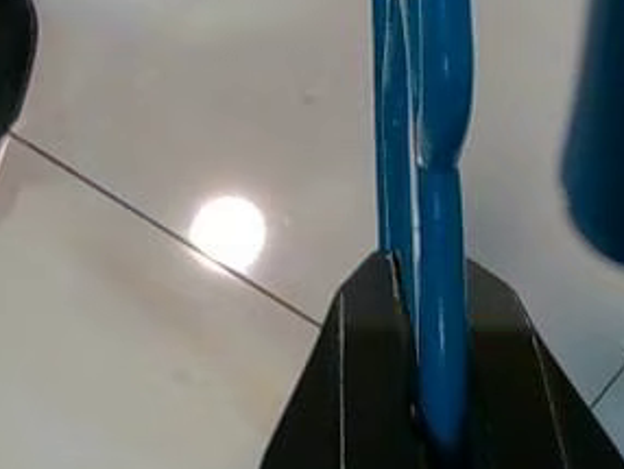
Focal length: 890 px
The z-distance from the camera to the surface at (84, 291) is 26.2 inches.
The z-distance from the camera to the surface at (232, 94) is 24.9 inches.
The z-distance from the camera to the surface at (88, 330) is 26.6 inches.
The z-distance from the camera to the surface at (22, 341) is 26.4 inches.
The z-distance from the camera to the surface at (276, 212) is 25.7 inches.
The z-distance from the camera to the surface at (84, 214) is 25.6 inches.
